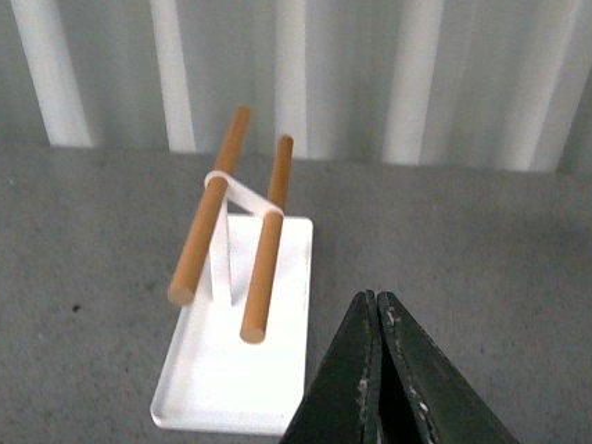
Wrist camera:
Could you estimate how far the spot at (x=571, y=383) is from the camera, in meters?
About 0.433 m.
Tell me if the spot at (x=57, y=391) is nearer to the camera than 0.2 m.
no
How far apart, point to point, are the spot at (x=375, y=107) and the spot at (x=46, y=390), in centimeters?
It comes to 47.1 cm.
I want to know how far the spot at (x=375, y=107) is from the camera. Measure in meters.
It's about 0.682 m away.
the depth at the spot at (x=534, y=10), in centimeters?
Somewhere near 60.0 cm.
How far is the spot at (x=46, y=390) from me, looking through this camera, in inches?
16.2 in.
